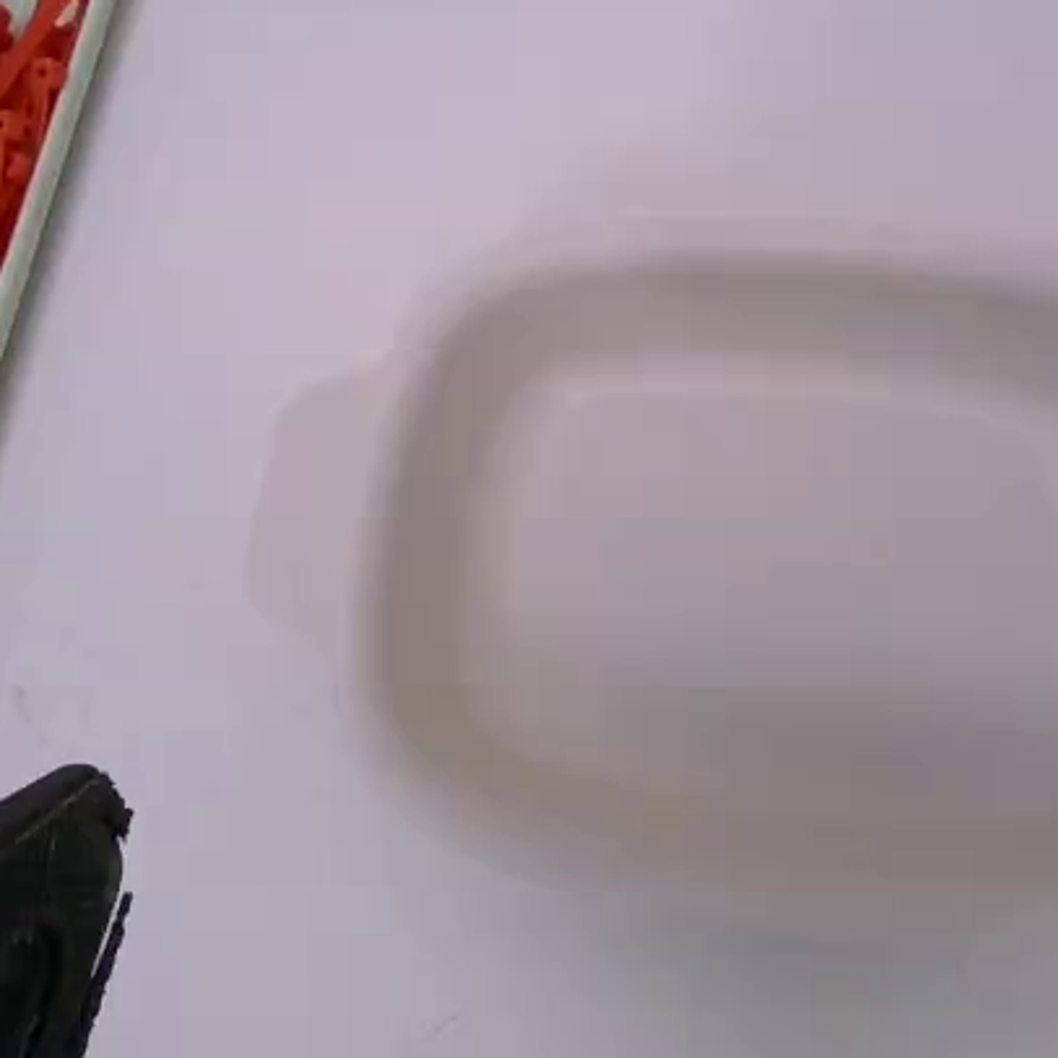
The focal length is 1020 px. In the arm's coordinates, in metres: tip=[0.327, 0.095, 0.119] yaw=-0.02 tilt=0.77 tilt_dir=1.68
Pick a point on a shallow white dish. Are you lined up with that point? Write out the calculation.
Shallow white dish: at (796, 549)
Spot straight below the gripper: (693, 793)
Offset right in the image ≈ 0.028 m
Offset up in the image ≈ 0.058 m
Image right, in the arm's axes = (cos(yaw), sin(yaw)) = (cos(-0.02), sin(-0.02)) = (1.000, -0.020)
Image up, in the arm's axes = (-sin(yaw), cos(yaw)) = (0.020, 1.000)
Move = offset right × image right + offset up × image up = 0.028 × (1.000, -0.020) + 0.058 × (0.020, 1.000) = (0.029, 0.057) m
Goal = tip + move = (0.327, 0.095) + (0.029, 0.057) = (0.356, 0.152) m
Distance to move = √(0.029² + 0.057²) = 0.064 m
Lined up (within 0.02 m)? 0.064 ≥ 0.02, so no
